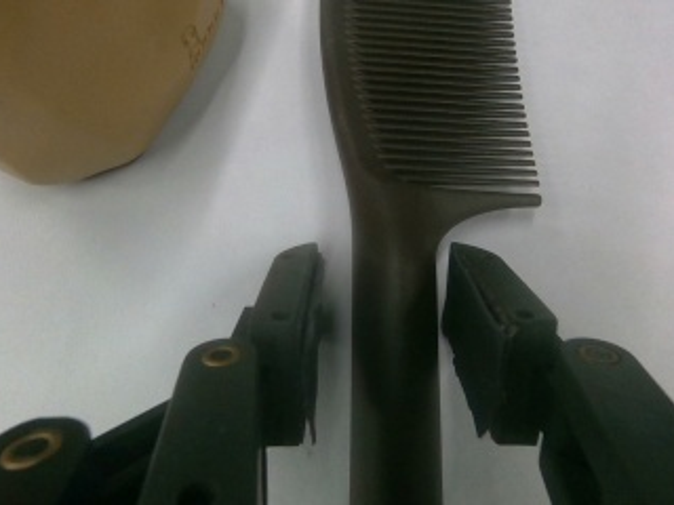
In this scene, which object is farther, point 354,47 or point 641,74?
point 641,74

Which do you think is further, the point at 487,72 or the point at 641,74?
the point at 641,74

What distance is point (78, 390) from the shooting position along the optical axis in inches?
4.25

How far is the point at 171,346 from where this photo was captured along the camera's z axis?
0.11m

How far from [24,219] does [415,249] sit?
0.10 metres

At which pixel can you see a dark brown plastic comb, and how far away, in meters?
(420, 167), 0.094 meters

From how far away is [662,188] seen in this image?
4.63 inches

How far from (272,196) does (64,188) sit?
0.05 m

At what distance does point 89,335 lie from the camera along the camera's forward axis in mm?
110

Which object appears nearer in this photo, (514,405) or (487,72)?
(514,405)

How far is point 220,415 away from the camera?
56 millimetres

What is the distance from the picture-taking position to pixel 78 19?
78mm

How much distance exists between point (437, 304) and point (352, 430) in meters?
0.03

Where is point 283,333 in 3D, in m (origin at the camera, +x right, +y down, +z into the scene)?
(-0.008, 0.012, 0.070)

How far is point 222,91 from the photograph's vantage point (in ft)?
0.40

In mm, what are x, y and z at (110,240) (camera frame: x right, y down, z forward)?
(-57, -3, 115)

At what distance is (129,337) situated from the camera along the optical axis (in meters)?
0.11
